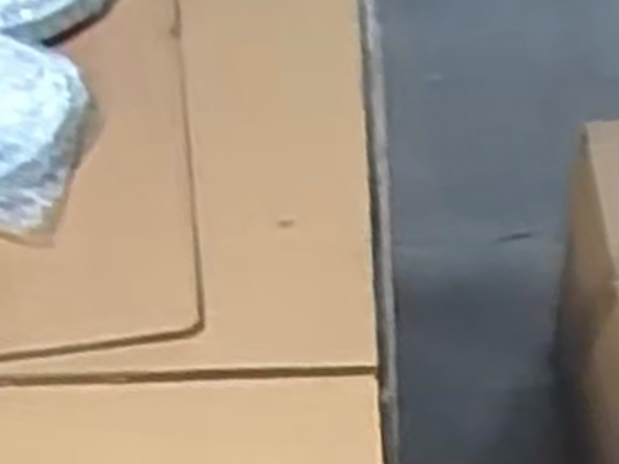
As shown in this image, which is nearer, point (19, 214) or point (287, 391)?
point (287, 391)

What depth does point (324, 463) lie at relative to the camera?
0.531 m

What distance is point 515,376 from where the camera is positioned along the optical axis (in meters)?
1.507

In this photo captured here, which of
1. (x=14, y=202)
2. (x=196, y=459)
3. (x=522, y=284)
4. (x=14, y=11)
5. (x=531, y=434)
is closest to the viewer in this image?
(x=196, y=459)

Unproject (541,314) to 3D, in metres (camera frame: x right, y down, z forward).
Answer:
(0.290, 0.104, 1.597)

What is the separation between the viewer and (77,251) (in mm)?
811

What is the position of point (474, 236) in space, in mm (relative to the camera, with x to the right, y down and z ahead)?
(223, 6, 1724)

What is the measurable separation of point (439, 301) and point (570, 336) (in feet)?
0.749

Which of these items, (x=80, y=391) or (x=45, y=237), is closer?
(x=80, y=391)

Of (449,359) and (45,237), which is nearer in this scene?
(45,237)

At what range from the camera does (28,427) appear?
55.3 centimetres

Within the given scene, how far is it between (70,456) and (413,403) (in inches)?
37.97

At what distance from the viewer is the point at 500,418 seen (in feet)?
4.818

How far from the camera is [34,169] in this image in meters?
0.657

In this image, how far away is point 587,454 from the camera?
1383 millimetres

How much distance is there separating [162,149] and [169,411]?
280 millimetres

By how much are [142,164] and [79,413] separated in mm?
275

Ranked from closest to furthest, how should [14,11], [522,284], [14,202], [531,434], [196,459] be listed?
1. [196,459]
2. [14,202]
3. [14,11]
4. [531,434]
5. [522,284]

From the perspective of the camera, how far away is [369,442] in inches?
21.39

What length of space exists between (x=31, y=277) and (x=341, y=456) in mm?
193

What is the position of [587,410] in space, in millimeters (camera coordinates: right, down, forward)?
(300, 192, 1374)

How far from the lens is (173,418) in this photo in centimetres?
55.4

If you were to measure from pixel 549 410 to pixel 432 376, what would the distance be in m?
0.142
